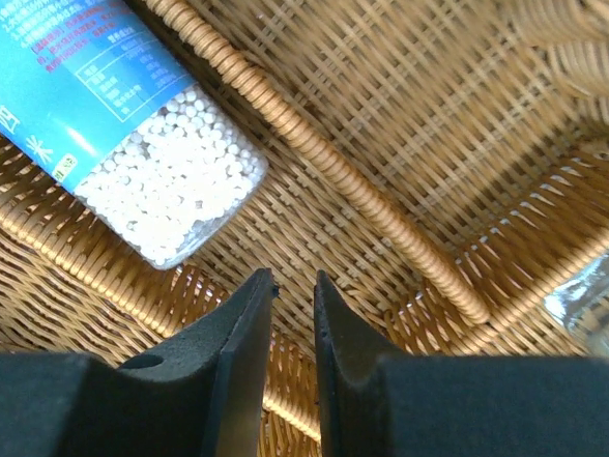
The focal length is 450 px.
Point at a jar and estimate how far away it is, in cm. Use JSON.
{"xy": [35, 41], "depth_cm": 12.4}
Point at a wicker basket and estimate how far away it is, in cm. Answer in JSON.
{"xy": [484, 115], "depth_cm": 19.6}
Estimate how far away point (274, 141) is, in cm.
19.4
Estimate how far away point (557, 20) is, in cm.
15.4
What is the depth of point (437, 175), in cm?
20.5
